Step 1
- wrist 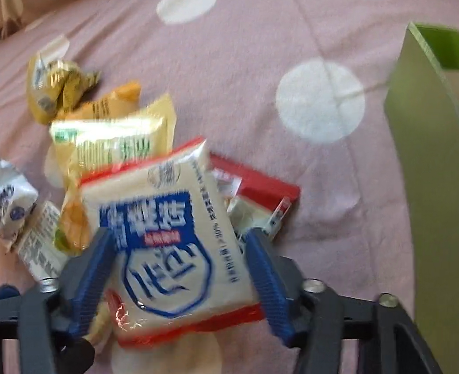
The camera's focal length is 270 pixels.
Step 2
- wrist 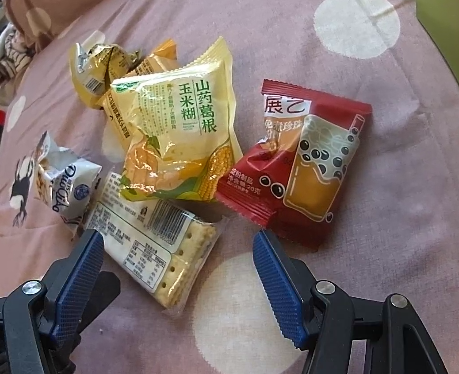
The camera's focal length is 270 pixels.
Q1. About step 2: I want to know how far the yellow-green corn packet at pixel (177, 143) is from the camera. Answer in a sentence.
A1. The range from the camera to the yellow-green corn packet at pixel (177, 143) is 14.3 centimeters.

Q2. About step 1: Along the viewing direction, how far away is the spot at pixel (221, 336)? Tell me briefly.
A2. The depth of the spot at pixel (221, 336) is 13.0 centimeters.

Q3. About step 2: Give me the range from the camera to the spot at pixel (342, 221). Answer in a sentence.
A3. The range from the camera to the spot at pixel (342, 221) is 12.5 centimeters.

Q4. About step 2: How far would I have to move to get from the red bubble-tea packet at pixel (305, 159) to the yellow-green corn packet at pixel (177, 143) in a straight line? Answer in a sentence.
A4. A straight line from the red bubble-tea packet at pixel (305, 159) to the yellow-green corn packet at pixel (177, 143) would be 6.7 centimeters long.

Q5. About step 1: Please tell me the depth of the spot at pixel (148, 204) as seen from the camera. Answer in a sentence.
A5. The range from the camera to the spot at pixel (148, 204) is 11.5 centimeters.

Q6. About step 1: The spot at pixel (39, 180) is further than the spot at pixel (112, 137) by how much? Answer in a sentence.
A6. With the spot at pixel (112, 137) set to zero depth, the spot at pixel (39, 180) sits at 5.3 centimeters.

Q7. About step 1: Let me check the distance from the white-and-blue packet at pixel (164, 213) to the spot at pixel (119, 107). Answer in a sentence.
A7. The estimated distance from the spot at pixel (119, 107) to the white-and-blue packet at pixel (164, 213) is 9.6 centimeters.

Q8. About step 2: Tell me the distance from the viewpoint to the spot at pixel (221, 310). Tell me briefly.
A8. The depth of the spot at pixel (221, 310) is 13.7 centimeters.

